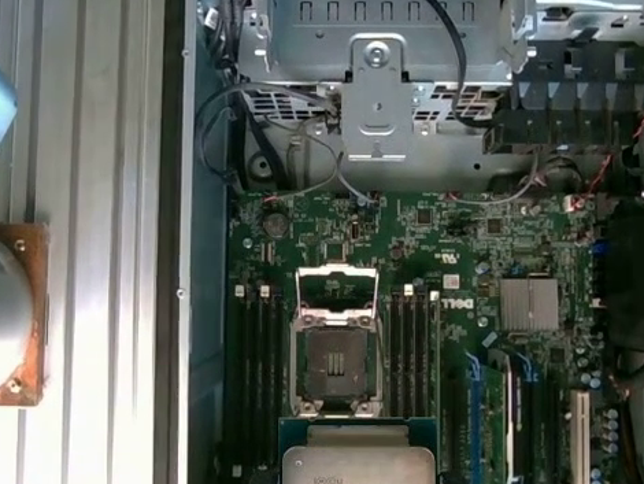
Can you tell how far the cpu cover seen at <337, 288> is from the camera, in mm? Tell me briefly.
Along the camera's viewing axis, the cpu cover seen at <337, 288> is 450 millimetres out.
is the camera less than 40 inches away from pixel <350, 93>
Yes
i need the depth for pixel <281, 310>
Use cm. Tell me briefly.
From where the picture was taken, pixel <281, 310> is about 44.7 centimetres away.
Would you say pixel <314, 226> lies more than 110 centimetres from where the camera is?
No
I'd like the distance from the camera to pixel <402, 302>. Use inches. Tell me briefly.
Seen from the camera, pixel <402, 302> lies at a depth of 17.4 inches.
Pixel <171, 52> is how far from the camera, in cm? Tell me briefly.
The distance between the lens and pixel <171, 52> is 31.6 centimetres.
